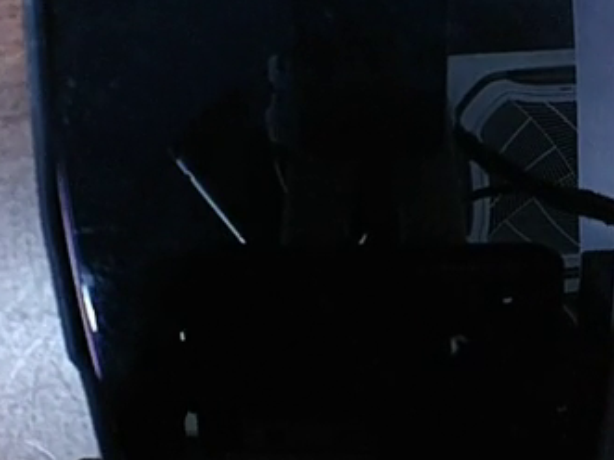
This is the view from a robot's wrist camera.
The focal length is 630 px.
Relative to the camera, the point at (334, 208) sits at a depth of 77mm.
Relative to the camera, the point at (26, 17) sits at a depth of 73mm.
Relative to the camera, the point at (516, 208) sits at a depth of 75mm.
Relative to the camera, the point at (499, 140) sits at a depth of 72mm.
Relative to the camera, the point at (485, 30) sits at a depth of 68mm.
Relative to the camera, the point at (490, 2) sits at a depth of 67mm.
